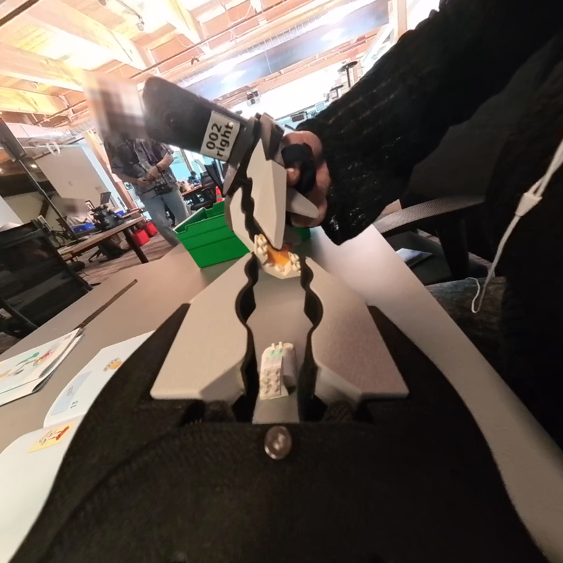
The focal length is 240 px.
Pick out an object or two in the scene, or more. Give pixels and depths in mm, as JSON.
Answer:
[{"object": "small white assembly", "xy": [275, 259], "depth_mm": 140}]

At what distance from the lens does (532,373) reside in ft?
0.500

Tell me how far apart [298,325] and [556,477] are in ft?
0.659

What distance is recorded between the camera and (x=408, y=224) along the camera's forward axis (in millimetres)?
492

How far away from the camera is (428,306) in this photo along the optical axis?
241 mm

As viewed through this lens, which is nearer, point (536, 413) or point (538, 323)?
point (538, 323)

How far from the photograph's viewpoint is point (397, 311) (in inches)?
9.74

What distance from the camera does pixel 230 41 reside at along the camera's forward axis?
4.554 m

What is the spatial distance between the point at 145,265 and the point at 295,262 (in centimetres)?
72.3

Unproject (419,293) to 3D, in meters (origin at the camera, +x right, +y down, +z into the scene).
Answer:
(0.152, 0.013, 0.261)

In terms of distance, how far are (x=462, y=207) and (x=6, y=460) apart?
0.721 metres

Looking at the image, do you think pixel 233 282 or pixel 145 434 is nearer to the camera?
pixel 145 434

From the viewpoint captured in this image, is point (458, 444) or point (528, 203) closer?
point (458, 444)

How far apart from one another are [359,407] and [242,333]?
0.137 ft

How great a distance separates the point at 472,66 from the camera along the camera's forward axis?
0.227 m

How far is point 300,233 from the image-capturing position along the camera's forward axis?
1.628 ft

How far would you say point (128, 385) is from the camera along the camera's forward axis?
6.5cm

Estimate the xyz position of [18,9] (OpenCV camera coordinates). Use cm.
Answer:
(-269.6, -278.3, 242.0)
